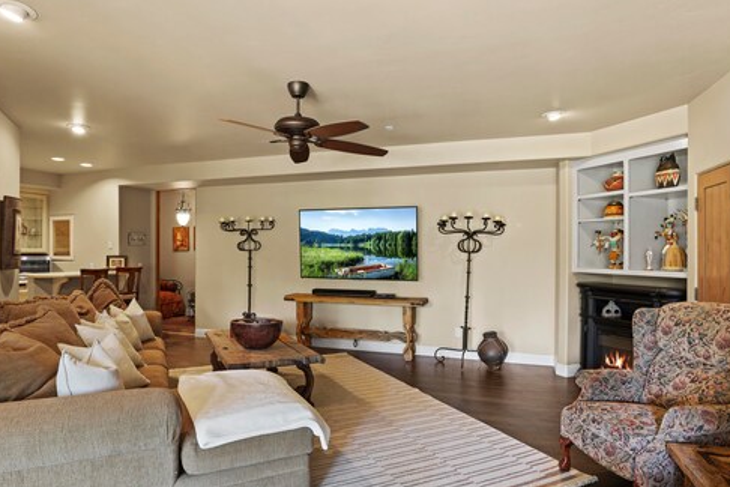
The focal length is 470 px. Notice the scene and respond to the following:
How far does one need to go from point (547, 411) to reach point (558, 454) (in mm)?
966

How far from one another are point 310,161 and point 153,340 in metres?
2.71

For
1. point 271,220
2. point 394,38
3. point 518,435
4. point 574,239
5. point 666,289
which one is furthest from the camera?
point 271,220

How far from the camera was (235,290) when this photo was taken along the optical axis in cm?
697

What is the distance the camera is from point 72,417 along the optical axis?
1.87 m

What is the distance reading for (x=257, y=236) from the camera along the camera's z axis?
22.5 ft

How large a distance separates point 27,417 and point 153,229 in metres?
7.14

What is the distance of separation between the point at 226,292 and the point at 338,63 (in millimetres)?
4726

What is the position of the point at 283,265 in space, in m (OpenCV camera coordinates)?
(-1.19, 0.32, 6.74)

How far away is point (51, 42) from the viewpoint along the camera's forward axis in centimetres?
278

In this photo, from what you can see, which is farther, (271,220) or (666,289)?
(271,220)

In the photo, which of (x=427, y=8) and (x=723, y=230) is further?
(x=723, y=230)

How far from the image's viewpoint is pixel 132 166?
666cm

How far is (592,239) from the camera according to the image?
5.33 m

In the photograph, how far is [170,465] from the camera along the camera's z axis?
2032 mm

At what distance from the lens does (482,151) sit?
5248mm

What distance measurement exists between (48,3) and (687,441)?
373 centimetres

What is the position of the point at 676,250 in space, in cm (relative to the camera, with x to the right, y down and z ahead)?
(274, 7, 428)

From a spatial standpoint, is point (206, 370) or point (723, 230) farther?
point (206, 370)

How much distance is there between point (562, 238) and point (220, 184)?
4587mm

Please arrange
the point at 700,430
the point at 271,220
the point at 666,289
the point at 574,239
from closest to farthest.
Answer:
1. the point at 700,430
2. the point at 666,289
3. the point at 574,239
4. the point at 271,220

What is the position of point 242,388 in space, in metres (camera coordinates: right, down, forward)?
(-0.67, 0.80, 2.52)

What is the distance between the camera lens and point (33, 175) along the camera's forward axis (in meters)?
7.06
